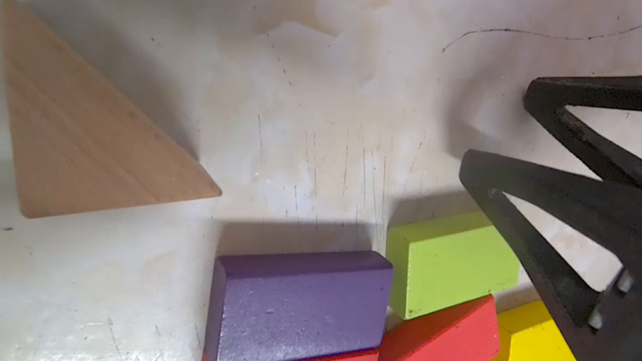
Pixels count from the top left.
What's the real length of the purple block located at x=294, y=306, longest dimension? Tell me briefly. It measures roughly 6.2 centimetres.
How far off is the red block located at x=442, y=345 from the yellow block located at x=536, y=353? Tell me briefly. Approximately 6.3 centimetres.
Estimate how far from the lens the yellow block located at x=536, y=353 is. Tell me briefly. The yellow block located at x=536, y=353 sits about 21.3 centimetres away.
